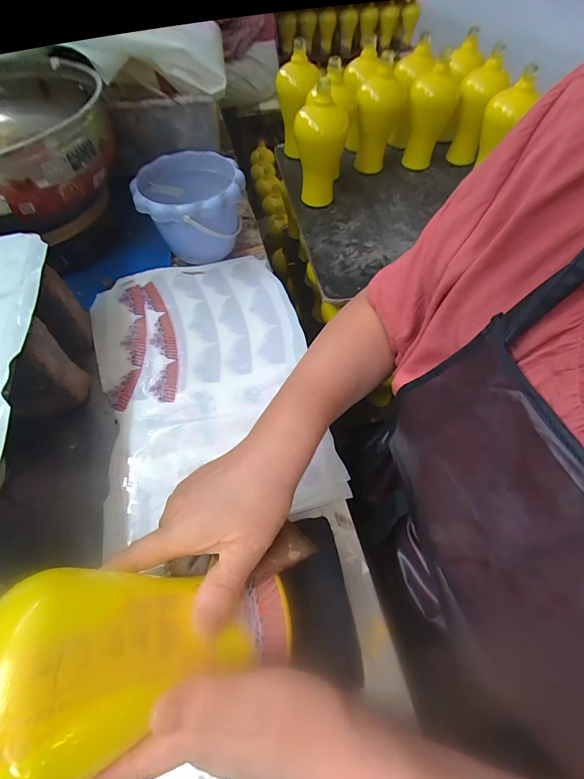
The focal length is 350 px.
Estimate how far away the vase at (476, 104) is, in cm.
83.8
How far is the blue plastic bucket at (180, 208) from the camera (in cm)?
55.5
